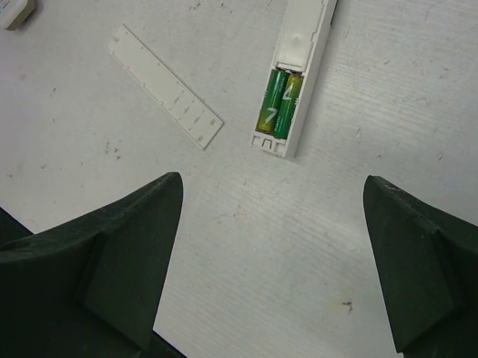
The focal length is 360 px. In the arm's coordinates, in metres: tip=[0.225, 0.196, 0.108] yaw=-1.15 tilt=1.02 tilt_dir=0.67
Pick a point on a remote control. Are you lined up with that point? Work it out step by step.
Remote control: at (12, 3)
Where the gripper would land if lowered straight down: (333, 180)
Error right in the image ≈ -0.327 m
Error up in the image ≈ 0.179 m
Image right, in the arm's axes = (cos(yaw), sin(yaw)) = (cos(-1.15), sin(-1.15)) = (0.408, -0.913)
Image up, in the arm's axes = (-sin(yaw), cos(yaw)) = (0.913, 0.408)
Move = error right × image right + error up × image up = -0.327 × (0.408, -0.913) + 0.179 × (0.913, 0.408) = (0.030, 0.372) m
Target = tip + move = (0.225, 0.196) + (0.030, 0.372) = (0.255, 0.568) m
Distance to move = √(0.030² + 0.372²) = 0.373 m
Lined up (within 0.02 m)? 0.373 ≥ 0.02, so no
